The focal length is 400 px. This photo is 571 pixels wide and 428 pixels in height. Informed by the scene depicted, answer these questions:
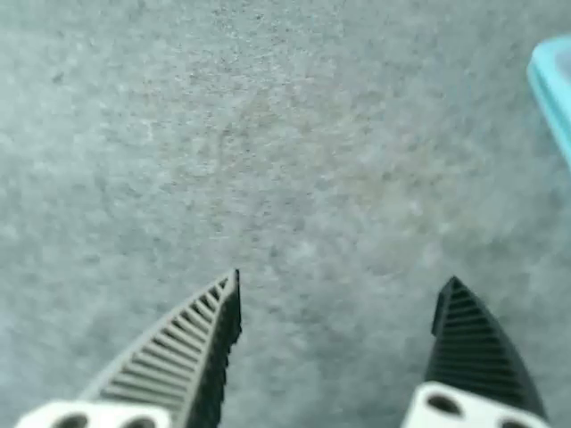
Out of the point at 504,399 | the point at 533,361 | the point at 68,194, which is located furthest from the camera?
the point at 68,194

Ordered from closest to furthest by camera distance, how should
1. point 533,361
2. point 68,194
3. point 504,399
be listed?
point 504,399, point 533,361, point 68,194

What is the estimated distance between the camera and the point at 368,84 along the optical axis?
0.738 feet

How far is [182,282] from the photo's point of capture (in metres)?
0.182

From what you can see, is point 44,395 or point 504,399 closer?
point 504,399

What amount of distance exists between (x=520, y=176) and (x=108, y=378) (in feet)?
0.621

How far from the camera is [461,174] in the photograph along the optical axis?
193mm

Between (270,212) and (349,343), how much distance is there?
7.1 centimetres

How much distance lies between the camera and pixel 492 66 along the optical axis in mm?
222

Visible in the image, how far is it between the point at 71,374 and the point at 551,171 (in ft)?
0.761

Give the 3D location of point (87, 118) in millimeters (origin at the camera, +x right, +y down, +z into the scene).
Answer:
(-114, -57, 235)

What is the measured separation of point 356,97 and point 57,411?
7.77 inches

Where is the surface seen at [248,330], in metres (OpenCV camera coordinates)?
(-0.015, 0.048, 0.169)

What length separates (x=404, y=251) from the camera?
0.178 metres

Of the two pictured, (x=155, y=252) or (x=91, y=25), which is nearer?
(x=155, y=252)

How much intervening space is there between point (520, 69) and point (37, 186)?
26.8 cm

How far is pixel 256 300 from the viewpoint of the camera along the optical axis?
0.574 ft

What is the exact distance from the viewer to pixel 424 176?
0.195 meters

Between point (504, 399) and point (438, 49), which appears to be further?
point (438, 49)

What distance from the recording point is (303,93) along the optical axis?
0.744 feet

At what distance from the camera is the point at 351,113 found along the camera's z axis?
0.711 ft

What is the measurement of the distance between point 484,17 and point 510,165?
108 mm

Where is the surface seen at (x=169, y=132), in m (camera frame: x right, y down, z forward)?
(-0.064, -0.046, 0.223)
